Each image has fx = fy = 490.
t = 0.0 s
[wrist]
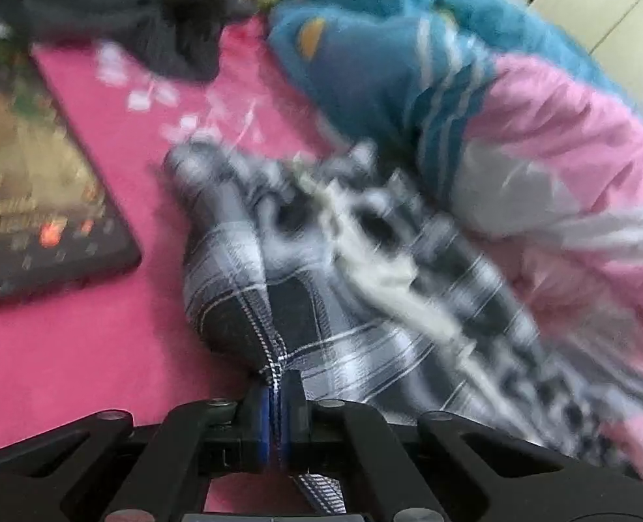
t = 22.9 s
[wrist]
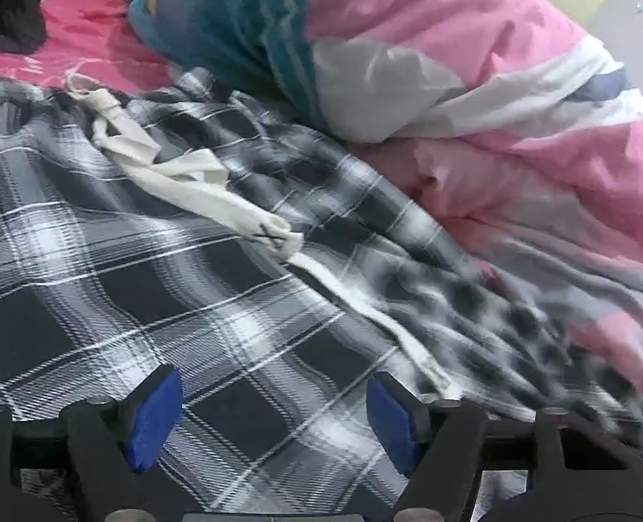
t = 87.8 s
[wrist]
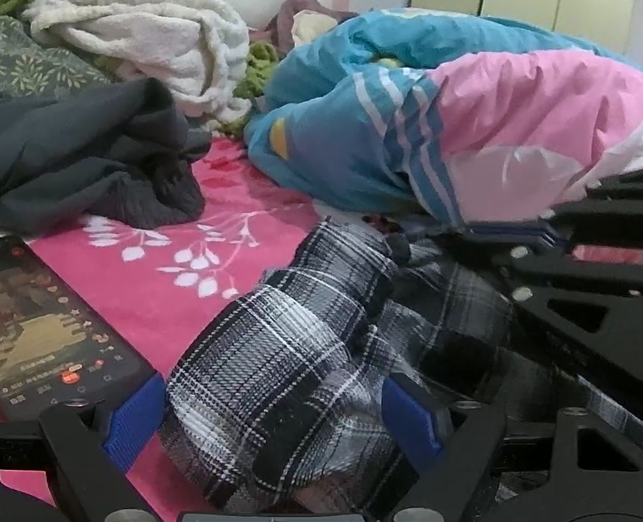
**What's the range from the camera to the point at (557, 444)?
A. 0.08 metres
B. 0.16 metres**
A.

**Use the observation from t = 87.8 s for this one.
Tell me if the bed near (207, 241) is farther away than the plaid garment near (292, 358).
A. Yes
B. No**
A.

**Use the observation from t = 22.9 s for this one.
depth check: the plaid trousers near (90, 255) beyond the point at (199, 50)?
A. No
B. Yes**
A.

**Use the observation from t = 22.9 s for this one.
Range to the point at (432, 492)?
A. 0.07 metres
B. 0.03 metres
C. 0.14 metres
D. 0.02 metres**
A.

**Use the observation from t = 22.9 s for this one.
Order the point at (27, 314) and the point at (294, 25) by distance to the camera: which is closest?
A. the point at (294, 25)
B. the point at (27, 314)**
B.

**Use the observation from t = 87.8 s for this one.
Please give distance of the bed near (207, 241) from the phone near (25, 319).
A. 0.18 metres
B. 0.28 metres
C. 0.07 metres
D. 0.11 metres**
A.

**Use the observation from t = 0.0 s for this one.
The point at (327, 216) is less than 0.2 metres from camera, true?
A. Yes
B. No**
B.

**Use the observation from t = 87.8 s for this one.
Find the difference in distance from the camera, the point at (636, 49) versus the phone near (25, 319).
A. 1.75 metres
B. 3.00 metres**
A.

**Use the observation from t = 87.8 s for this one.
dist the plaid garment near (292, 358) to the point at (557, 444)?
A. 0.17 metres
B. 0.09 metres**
B.

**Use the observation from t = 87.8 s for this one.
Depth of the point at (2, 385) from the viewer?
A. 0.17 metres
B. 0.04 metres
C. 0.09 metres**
A.

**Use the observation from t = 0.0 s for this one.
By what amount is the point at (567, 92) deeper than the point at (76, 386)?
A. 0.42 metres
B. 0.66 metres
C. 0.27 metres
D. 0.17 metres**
C.

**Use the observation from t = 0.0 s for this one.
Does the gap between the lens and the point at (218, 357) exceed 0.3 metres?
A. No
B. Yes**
A.

